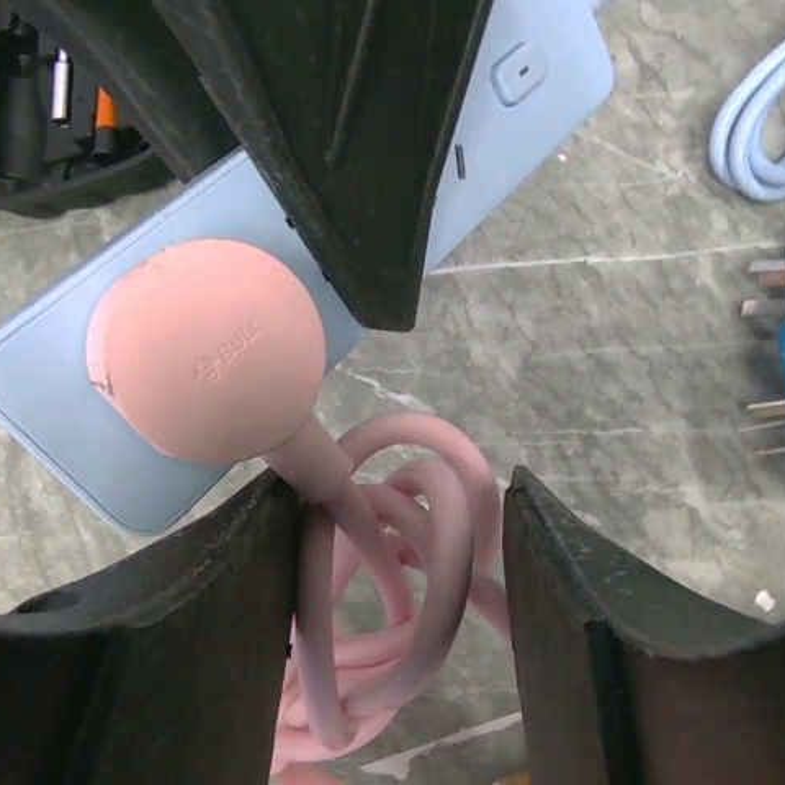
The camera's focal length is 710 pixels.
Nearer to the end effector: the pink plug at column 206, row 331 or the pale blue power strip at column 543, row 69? pink plug
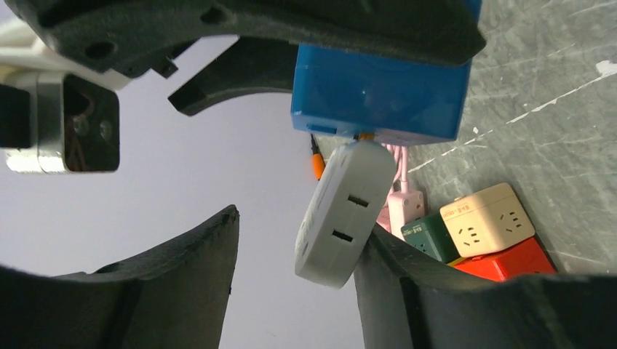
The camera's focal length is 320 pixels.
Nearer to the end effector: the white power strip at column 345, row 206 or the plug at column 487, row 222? white power strip
